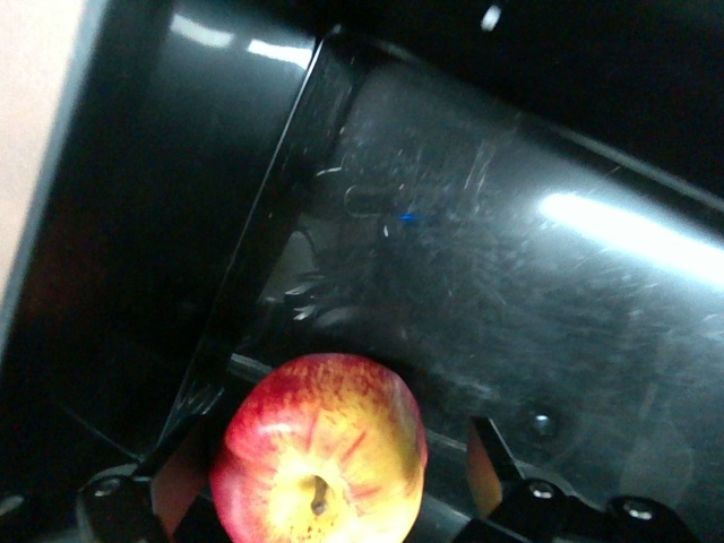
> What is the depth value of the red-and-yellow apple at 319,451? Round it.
13 centimeters.
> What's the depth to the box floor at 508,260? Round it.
18 centimeters.
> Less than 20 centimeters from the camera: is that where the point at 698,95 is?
Yes.
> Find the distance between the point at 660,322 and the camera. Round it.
17 centimeters.
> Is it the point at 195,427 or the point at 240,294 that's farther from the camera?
The point at 240,294.
